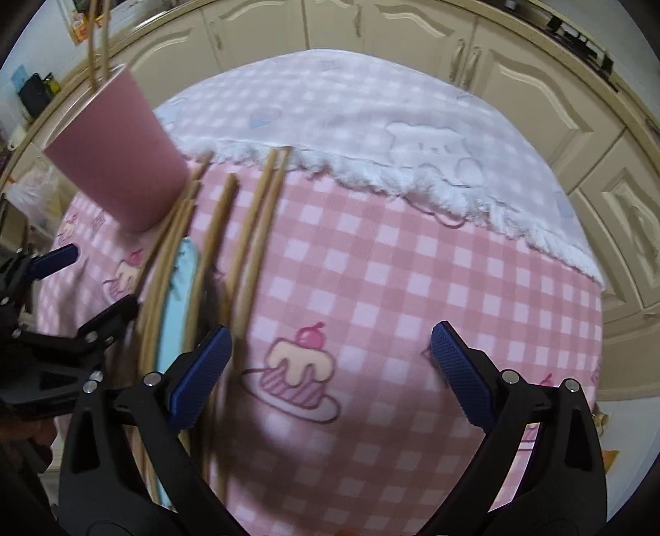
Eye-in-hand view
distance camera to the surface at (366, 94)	20cm.
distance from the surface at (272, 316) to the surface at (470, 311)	11cm.
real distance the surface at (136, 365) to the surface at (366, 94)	29cm.
